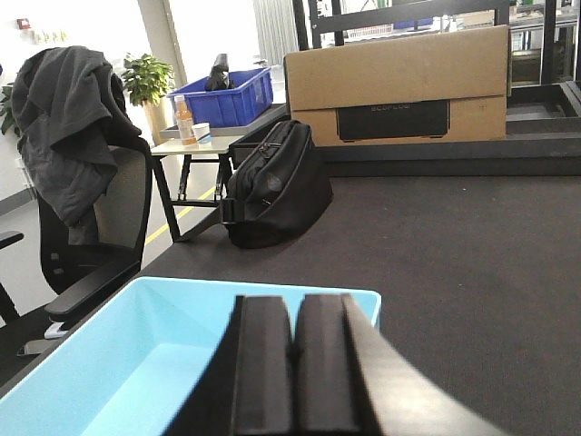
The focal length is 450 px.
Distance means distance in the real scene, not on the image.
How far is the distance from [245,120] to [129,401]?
4.608 feet

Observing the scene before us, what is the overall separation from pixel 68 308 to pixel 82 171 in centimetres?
42.3

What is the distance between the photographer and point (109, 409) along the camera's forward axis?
0.507 metres

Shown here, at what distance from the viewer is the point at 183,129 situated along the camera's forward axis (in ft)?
5.852

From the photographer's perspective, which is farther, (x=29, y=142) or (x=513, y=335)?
(x=29, y=142)

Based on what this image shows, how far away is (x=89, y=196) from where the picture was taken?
130.0 cm

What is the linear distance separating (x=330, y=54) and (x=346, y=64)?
0.041 meters

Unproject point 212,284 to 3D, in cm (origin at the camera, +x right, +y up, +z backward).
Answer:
(-9.3, -9.8, -54.6)

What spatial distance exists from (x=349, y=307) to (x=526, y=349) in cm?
49.6

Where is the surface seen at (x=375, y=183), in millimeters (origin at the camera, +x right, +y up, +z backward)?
(198, 46, -1036)

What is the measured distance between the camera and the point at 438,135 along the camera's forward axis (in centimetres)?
100.9

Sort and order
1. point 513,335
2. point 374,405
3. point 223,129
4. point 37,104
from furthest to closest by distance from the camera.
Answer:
point 223,129, point 37,104, point 513,335, point 374,405

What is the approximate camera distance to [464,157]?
3.210 ft

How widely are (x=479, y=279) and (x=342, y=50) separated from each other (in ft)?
1.952

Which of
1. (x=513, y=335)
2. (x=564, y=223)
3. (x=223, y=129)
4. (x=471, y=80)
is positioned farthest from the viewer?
(x=223, y=129)

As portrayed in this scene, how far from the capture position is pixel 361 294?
0.478 m

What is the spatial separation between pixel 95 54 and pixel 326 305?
53.28 inches

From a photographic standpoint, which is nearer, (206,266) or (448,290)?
(448,290)

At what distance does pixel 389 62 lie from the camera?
97.4cm

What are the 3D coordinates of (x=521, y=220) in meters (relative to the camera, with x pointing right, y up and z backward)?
(0.396, -0.028, -0.775)

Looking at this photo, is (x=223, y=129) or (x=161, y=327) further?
(x=223, y=129)

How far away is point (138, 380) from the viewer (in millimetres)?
542

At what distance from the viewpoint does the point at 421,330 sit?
0.565 meters
